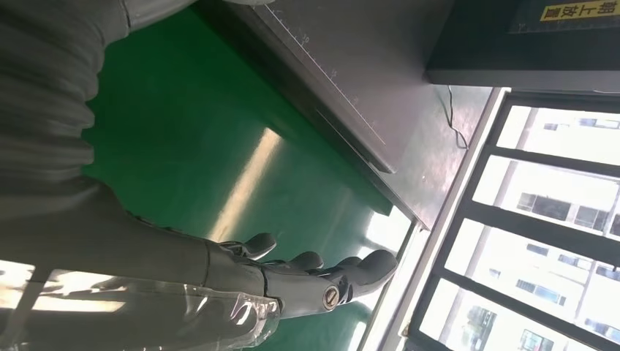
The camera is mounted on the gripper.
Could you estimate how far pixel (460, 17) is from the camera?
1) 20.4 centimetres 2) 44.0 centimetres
2)
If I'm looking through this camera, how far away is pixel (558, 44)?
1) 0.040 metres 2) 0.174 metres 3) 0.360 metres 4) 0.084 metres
3)
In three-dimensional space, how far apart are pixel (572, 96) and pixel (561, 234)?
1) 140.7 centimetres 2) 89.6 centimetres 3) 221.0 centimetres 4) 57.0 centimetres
1)
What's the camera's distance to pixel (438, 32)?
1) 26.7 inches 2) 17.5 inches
2)
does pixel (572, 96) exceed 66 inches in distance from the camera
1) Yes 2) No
1)
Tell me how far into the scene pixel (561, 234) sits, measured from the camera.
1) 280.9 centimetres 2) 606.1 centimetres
1)
